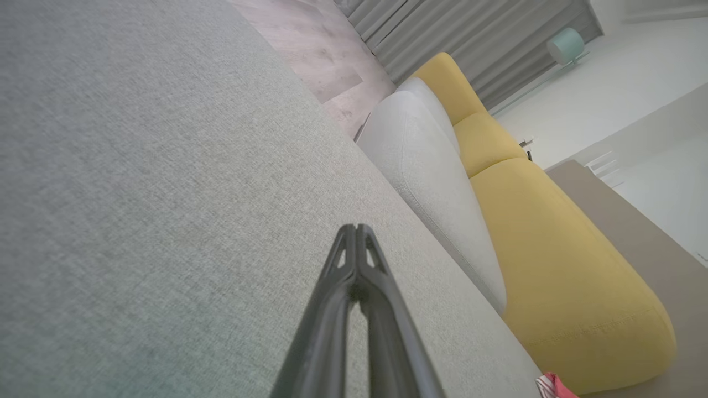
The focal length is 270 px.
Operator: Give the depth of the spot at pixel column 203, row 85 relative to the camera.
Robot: I'd estimate 19.4 cm.
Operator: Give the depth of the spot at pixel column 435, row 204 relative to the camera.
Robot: I'd estimate 64.4 cm.
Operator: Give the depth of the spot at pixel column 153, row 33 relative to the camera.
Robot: I'd estimate 18.5 cm.
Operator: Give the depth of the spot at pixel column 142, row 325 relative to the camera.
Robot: I'd estimate 10.3 cm.
